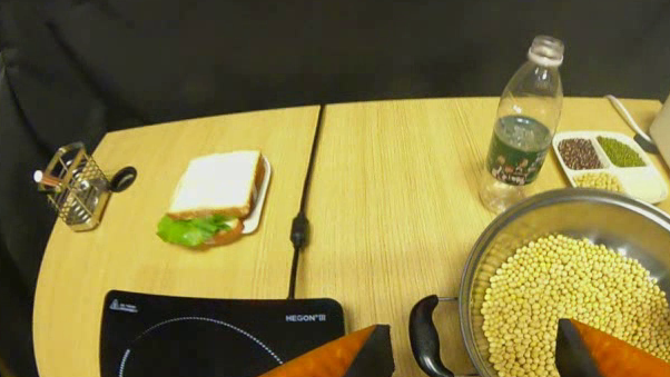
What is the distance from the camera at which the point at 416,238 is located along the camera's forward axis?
1.226 feet

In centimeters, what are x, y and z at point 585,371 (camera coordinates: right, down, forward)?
(7.8, 7.6, 8.5)

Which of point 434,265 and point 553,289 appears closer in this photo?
point 553,289

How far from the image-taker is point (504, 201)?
0.354m

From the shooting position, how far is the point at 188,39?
47.2 cm

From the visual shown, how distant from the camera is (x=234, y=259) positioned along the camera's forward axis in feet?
1.264

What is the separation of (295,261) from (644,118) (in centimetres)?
61.1

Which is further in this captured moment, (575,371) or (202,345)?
(202,345)

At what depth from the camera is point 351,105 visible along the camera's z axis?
0.582m

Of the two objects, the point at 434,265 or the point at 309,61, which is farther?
the point at 309,61

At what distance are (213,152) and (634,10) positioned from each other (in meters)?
0.702

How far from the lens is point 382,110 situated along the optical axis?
0.559 metres

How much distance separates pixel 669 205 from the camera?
1.000 feet

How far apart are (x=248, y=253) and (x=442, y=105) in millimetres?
397

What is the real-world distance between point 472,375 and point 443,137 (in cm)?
36.6

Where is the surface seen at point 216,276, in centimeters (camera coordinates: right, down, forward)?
(-13.8, 10.7, 37.2)

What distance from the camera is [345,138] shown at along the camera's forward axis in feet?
1.695

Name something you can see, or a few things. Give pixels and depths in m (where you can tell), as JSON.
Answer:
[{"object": "flat black induction cooktop", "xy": [197, 338], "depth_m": 0.274}, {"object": "small plate", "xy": [257, 208], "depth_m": 0.420}, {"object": "small wire holder", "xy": [72, 185]}, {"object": "black cable", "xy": [301, 220]}]
